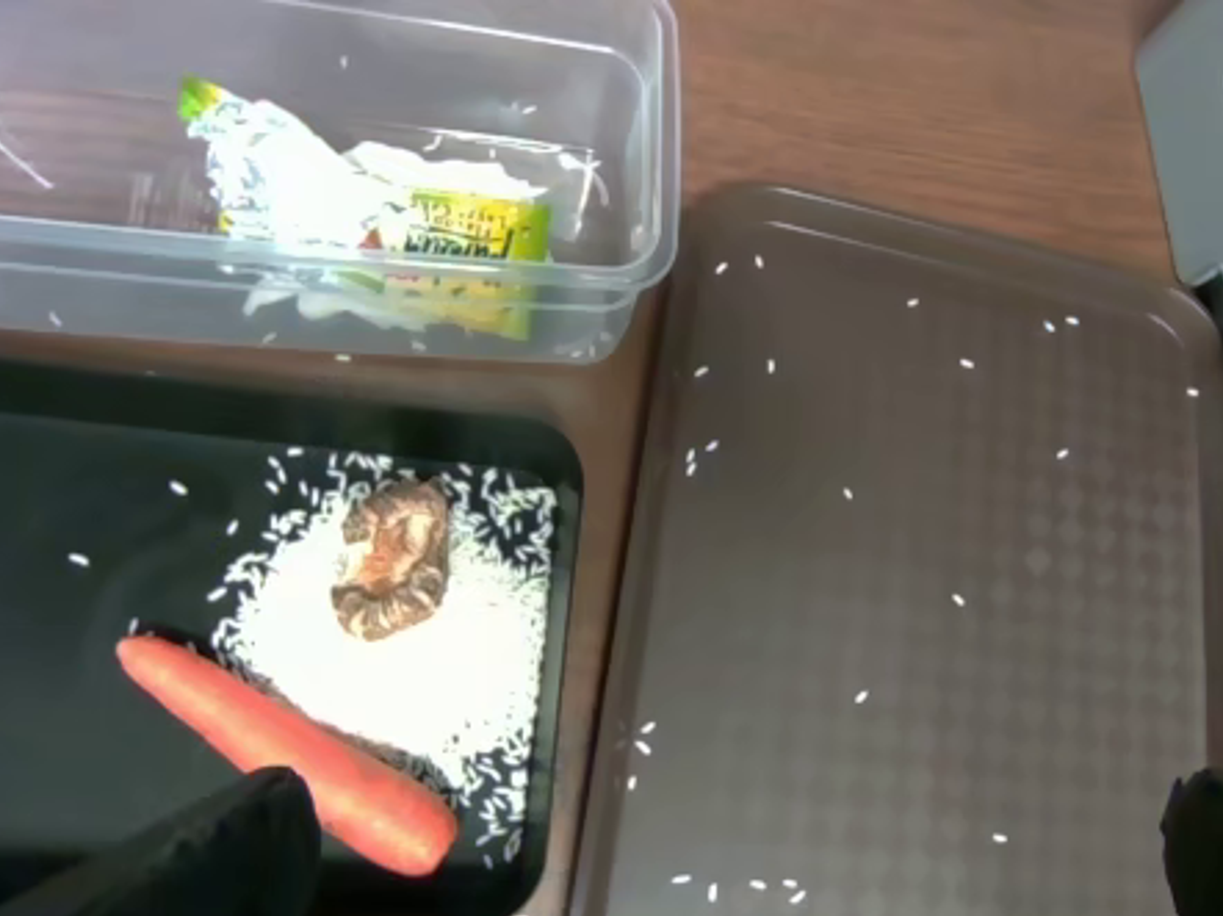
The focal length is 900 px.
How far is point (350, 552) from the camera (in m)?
0.34
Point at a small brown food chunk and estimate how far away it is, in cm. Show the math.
Location: (388, 593)
Endpoints: (390, 485), (390, 635)
Span in pixels = 635 − 485 = 150 px
Actual span ≈ 5.9 cm
Distance from the camera = focal length × actual span ÷ span in pixels = 900 × 5.9 ÷ 150 = 35.4 cm
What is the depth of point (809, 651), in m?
0.39
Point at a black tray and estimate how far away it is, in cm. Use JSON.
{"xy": [26, 759], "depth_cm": 31.5}
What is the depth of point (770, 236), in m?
0.44
